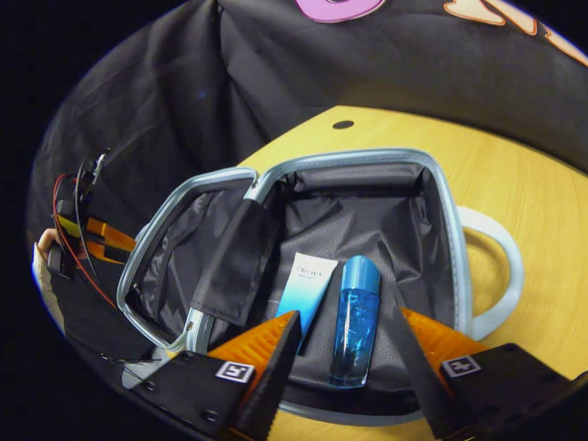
Input: From this vantage point, how far off is the flat white-to-blue tube at (307, 290)? Give it in cm. Reply in plain English.
Output: Measured from the camera, the flat white-to-blue tube at (307, 290) is 20.2 cm away.
Input: From this vantage point, how far off is the spot at pixel (208, 342)? Give it in cm. Reply in plain English.
Output: Measured from the camera, the spot at pixel (208, 342) is 15.7 cm away.
Input: From this vantage point, how far off is the spot at pixel (258, 126)? Give it in cm. Reply in plain English.
Output: Measured from the camera, the spot at pixel (258, 126) is 79.7 cm away.
